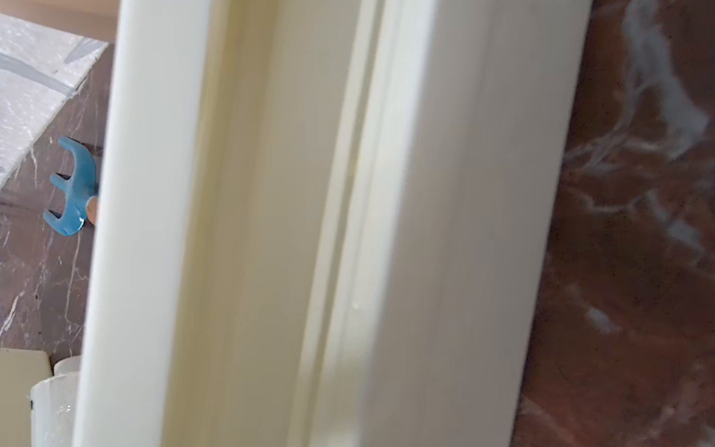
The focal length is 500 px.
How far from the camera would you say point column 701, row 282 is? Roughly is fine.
0.14 m

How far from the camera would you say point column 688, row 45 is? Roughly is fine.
0.15 m

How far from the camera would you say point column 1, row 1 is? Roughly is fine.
0.17 m

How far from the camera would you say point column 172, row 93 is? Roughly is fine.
0.07 m

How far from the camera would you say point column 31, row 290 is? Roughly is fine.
0.46 m

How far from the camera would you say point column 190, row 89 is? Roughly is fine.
0.08 m

